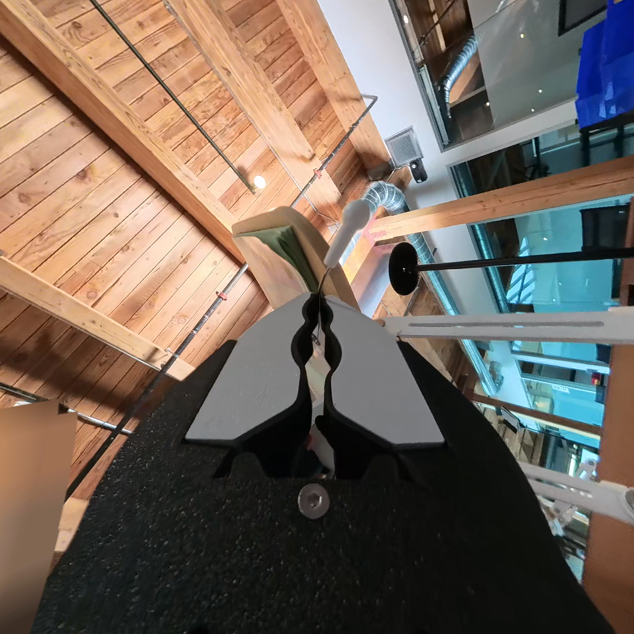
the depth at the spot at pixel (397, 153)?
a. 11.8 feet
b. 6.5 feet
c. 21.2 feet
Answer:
a
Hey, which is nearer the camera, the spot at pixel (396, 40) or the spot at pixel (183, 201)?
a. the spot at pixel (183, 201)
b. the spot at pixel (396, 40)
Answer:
a
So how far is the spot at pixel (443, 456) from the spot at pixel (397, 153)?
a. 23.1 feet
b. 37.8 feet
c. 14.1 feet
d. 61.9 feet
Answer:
c
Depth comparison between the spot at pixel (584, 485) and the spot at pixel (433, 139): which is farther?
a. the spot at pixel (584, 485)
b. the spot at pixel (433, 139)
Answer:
b
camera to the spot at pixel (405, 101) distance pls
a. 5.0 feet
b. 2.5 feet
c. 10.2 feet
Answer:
c
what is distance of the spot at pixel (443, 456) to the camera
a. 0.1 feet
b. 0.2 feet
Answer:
b
